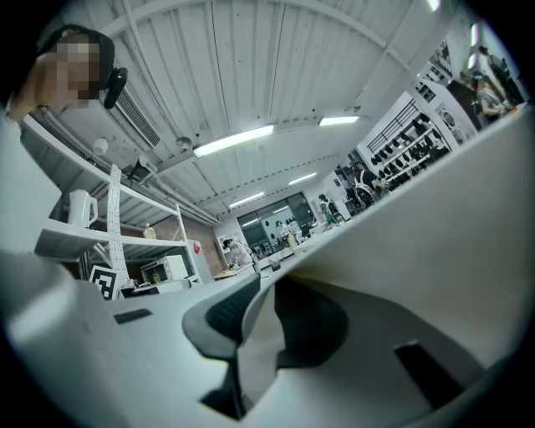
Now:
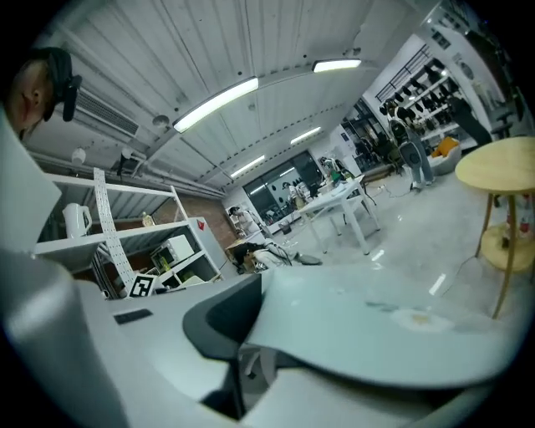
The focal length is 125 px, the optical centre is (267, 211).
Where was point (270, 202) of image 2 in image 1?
[261, 237]
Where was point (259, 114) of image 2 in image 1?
[266, 155]
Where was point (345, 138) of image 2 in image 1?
[337, 183]
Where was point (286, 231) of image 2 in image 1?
[275, 268]
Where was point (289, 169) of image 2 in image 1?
[283, 207]
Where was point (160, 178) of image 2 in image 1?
[164, 194]
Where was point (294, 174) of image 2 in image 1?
[288, 212]
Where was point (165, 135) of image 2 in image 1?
[181, 155]
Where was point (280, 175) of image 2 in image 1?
[274, 212]
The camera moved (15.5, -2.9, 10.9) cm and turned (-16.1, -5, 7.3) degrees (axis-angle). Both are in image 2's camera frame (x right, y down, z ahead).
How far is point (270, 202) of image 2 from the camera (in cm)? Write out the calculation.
In image 1: (261, 237)
Lens distortion: small
Without the rotation = (261, 237) rotated by (16.1, 5, -7.3) degrees = (273, 201)
Parallax in x = 273 - 270 = 3 px, too small to triangulate
Depth by eye ≈ 466.0 cm
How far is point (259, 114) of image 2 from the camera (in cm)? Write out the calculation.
In image 1: (266, 155)
Lens distortion: too large to triangulate
Depth by eye ≈ 234.3 cm
